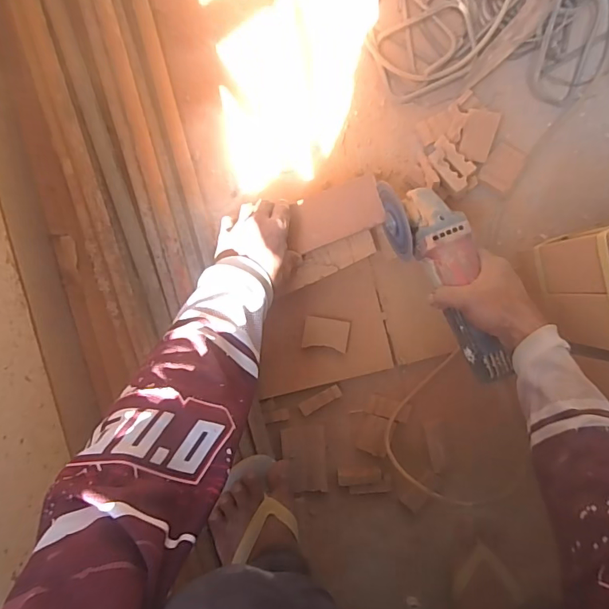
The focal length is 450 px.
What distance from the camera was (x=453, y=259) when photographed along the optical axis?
1.678 ft

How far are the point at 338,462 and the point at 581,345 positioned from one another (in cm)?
35.2

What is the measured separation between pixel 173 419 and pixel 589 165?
2.120ft

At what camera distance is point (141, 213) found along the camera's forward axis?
59.8 cm

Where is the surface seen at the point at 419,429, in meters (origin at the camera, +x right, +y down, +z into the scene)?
(0.166, 0.181, 0.619)

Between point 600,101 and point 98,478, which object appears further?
point 600,101

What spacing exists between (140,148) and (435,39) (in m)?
0.419

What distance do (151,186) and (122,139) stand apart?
0.226 feet

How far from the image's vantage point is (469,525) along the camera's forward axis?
1.965 ft

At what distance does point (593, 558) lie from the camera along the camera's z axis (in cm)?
33.9

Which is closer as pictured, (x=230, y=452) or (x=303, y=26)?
(x=230, y=452)

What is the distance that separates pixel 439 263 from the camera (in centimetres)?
51.6

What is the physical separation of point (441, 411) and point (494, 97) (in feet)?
1.458

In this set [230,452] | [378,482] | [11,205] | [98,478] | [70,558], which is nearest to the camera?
[70,558]

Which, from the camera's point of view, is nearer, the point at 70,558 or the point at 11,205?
the point at 70,558

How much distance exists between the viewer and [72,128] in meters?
0.587

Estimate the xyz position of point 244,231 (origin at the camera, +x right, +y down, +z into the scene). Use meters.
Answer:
(-0.065, -0.079, 0.503)

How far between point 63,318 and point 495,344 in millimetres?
549

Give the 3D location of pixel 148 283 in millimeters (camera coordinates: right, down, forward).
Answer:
(-203, -25, 598)

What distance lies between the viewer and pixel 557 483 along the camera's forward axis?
0.383 m

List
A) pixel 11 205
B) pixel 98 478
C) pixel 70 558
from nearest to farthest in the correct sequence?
pixel 70 558
pixel 98 478
pixel 11 205

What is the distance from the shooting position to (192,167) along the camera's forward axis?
2.025ft

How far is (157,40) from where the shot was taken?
621 millimetres
